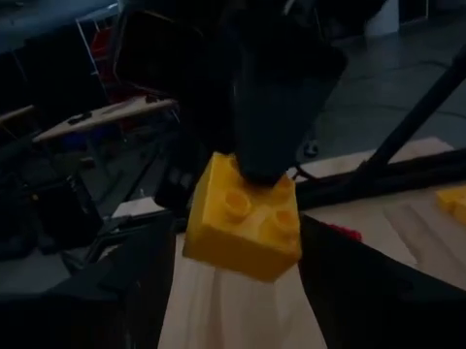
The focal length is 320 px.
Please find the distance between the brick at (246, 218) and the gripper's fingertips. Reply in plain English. Around 0.9 inches to the brick at (246, 218).
